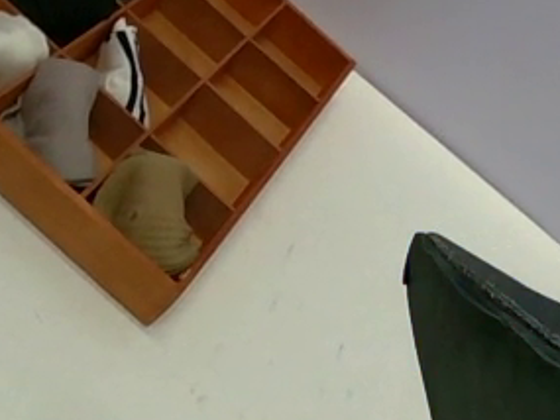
- Guess how far the spot at <189, 369> is from the lens. Answer in centimetres.
- 51.7cm
- Guess how far the spot at <179, 116> is from the lens. Answer in centimetres.
- 61.4cm
- Guess how far the spot at <280, 301> is from the lens. Answer in centimetres.
- 59.2cm
- Guess how far the spot at <376, 16> is from the lens. Answer in centimetres.
- 76.6cm
